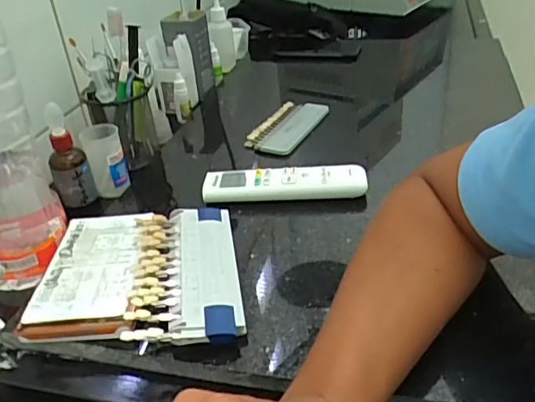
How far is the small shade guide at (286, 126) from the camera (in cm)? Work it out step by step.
Edges: (244, 145), (329, 107)
True span across the line of sight ≈ 12.8 cm
Apparent span = √((329 − 244)² + (145 − 107)²) = 93 px
Focal length ≈ 520 px
Depth = focal length × true span ÷ apparent span = 520 × 12.8 ÷ 93 = 71.6 cm
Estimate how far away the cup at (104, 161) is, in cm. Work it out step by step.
Edges: (95, 124), (115, 198)
True span across the line of sight ≈ 9.3 cm
Apparent span = √((115 − 95)² + (198 − 124)²) = 77 px
Depth = focal length × true span ÷ apparent span = 520 × 9.3 ÷ 77 = 62.8 cm
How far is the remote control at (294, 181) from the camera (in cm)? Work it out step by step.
Edges: (201, 188), (368, 180)
True span across the line of sight ≈ 18.4 cm
Apparent span = √((368 − 201)² + (188 − 180)²) = 167 px
Depth = focal length × true span ÷ apparent span = 520 × 18.4 ÷ 167 = 57.3 cm
